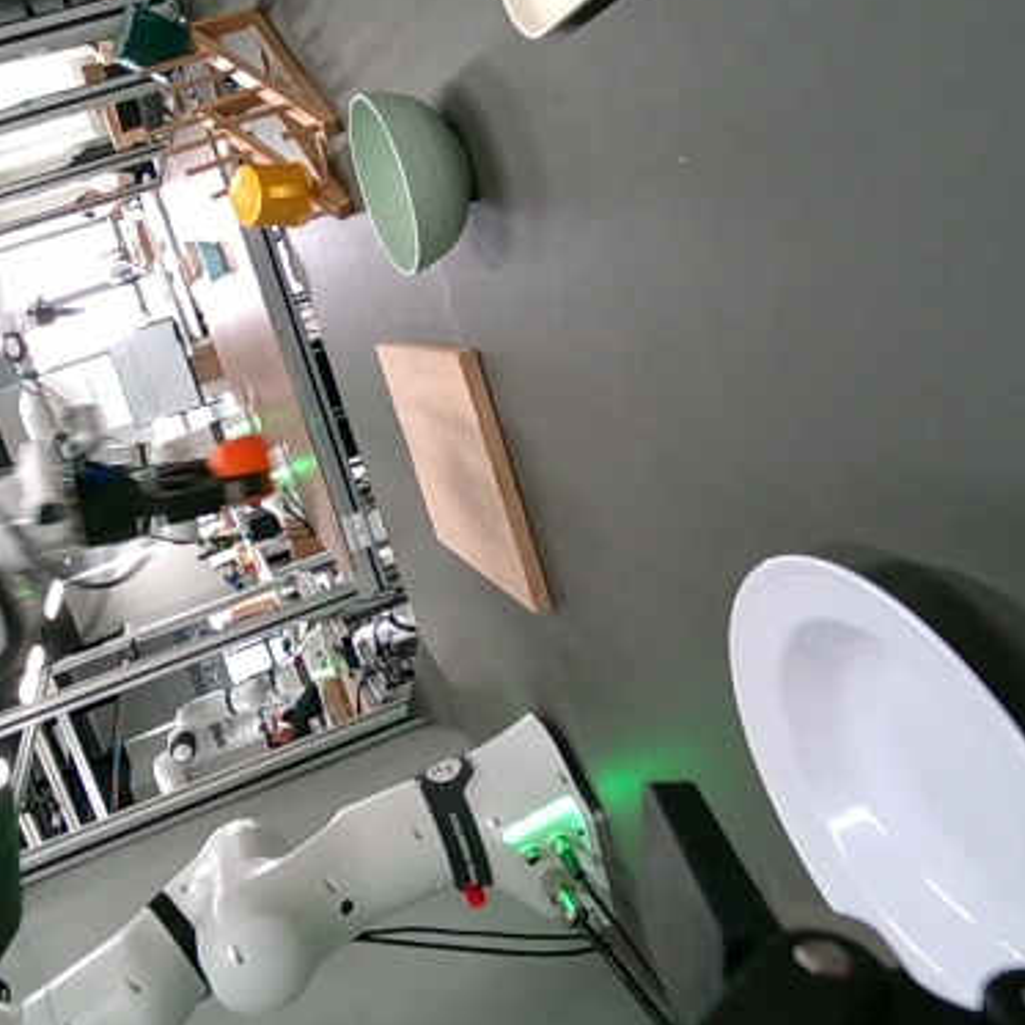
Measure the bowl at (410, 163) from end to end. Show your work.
Real span ≈ 11.5 cm
Edges: (386, 94), (440, 255)
Span in the image = √((440 - 386)² + (255 - 94)²) = 170 px
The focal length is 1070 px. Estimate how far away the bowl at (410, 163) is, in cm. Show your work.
Distance from the camera = focal length · real span / span in the image = 1070 · 11.5 / 170 = 72.4 cm
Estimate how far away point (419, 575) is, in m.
1.543
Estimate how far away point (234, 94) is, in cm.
121.2
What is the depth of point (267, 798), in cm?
158.1
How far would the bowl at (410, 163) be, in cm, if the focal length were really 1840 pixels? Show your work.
Distance from the camera = focal length · real span / span in the image = 1840 · 11.5 / 170 = 124.5 cm
